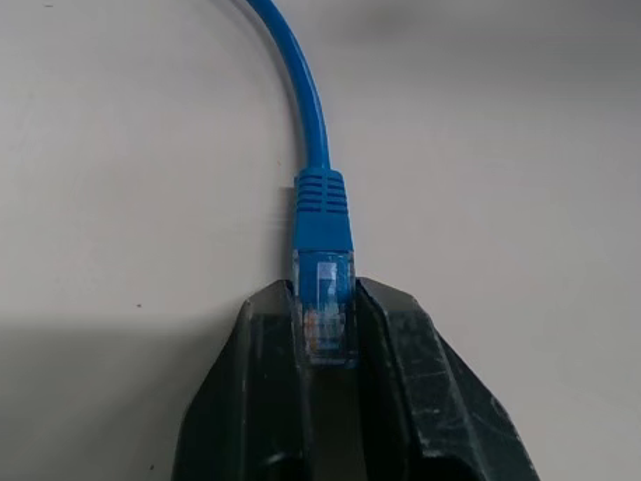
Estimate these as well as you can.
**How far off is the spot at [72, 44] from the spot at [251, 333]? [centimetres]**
9.9 cm

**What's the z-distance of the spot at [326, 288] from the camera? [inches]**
3.8 in

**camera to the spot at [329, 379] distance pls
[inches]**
3.7 in

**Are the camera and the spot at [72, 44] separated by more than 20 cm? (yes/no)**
no

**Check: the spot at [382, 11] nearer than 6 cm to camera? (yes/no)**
no

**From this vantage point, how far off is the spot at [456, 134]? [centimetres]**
12.4 cm

